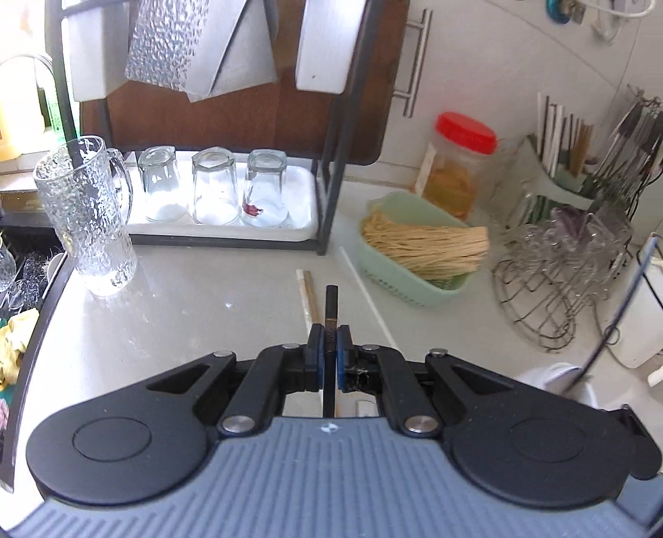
**Quick one: depth of pixel (x=228, y=23) in mm?**
roughly 192 millimeters

**I'm trying to tell which is farther from the camera, pixel (x=196, y=216) or pixel (x=323, y=15).**
pixel (x=196, y=216)

**Say the depth of pixel (x=347, y=299). [mm]**
roughly 347 millimeters

**From where this photo was taken, how far away is pixel (x=309, y=109) in mm?**
roughly 343 millimeters

**pixel (x=354, y=118) vs pixel (x=315, y=299), which is further away**
pixel (x=315, y=299)

**How far from pixel (x=309, y=109) is pixel (x=347, y=299) in mm?**
roughly 231 millimeters

**How far is pixel (x=315, y=299) to pixel (x=196, y=216) in mm?**
roughly 186 millimeters

